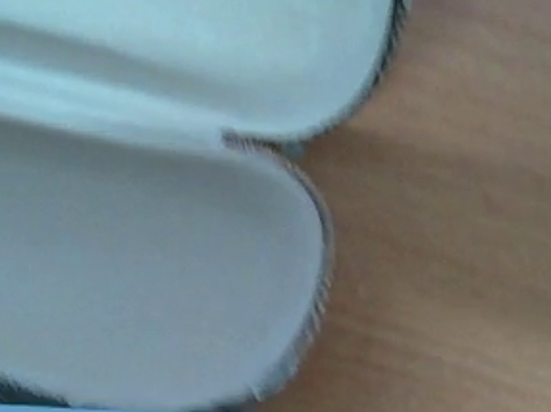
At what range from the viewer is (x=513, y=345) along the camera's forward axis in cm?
13.8

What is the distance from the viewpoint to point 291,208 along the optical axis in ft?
0.44

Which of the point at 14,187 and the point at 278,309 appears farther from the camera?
the point at 14,187

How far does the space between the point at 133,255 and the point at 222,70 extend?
0.121 ft

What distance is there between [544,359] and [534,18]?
6.2 cm

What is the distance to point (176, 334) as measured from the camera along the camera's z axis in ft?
0.37

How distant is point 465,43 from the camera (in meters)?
0.14

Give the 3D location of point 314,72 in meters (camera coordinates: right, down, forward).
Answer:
(0.007, -0.022, 0.129)

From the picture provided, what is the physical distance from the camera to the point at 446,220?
0.14 m

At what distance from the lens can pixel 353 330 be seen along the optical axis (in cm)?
14.3

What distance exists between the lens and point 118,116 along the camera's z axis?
14.2cm

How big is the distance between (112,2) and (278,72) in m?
0.03

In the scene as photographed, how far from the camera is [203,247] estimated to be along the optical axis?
0.13 meters

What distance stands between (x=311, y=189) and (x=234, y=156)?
1.5 centimetres

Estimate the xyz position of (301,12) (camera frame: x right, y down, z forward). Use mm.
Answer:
(4, -31, 126)

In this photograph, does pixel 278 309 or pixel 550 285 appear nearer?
pixel 278 309

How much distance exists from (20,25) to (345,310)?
0.08 meters

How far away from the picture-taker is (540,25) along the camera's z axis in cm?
13.8

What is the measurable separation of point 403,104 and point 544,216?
33 millimetres

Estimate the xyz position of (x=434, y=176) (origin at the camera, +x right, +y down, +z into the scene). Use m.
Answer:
(0.029, -0.005, 0.141)

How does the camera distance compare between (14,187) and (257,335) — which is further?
(14,187)
